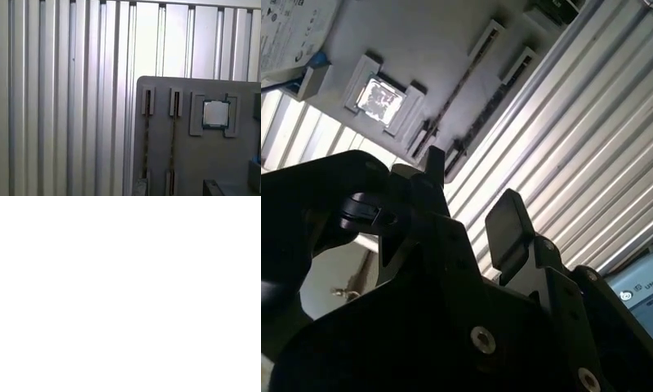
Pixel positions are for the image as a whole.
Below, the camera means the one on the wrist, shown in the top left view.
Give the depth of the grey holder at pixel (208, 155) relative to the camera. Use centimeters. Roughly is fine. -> approx. 32 cm
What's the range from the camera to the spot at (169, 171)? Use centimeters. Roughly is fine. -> approx. 32 cm
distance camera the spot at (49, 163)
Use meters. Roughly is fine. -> approx. 0.35 m
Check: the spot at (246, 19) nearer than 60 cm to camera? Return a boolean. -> true
